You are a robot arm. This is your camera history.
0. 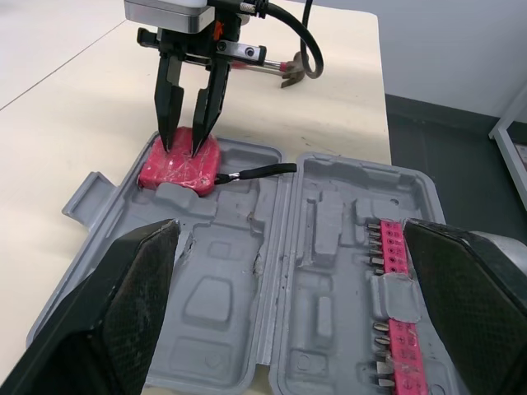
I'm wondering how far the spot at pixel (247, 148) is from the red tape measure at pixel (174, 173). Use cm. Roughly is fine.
Best guess: 7 centimeters.
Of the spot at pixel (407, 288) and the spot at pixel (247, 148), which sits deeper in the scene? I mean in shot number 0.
It would be the spot at pixel (247, 148).
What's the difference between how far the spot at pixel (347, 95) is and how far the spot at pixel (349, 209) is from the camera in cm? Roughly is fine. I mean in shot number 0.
My estimate is 14 centimeters.
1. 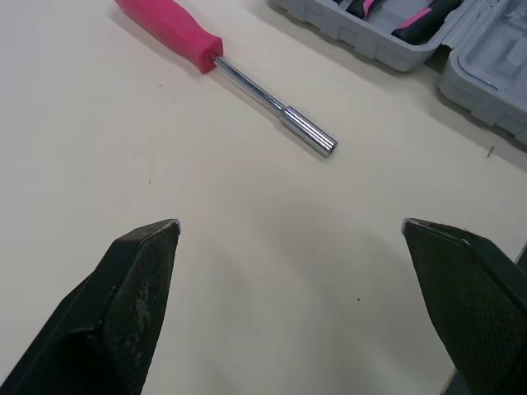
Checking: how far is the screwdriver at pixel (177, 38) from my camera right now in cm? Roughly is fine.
20 centimeters or so.
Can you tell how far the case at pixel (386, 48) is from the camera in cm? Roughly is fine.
About 19 centimeters from the camera.
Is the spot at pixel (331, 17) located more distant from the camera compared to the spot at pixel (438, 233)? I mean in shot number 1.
yes
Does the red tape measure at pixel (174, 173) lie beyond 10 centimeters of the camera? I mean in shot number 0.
yes
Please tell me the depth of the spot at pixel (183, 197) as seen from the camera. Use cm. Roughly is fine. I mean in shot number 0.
About 25 centimeters from the camera.
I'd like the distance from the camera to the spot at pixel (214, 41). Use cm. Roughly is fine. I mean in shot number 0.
It's roughly 22 centimeters from the lens.
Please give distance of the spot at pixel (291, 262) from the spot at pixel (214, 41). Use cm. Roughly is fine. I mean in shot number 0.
Around 15 centimeters, point to point.
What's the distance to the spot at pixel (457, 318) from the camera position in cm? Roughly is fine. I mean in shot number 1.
It's about 7 centimeters away.
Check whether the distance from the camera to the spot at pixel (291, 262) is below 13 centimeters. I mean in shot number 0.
no
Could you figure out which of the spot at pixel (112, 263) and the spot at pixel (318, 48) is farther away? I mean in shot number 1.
It's the spot at pixel (318, 48).
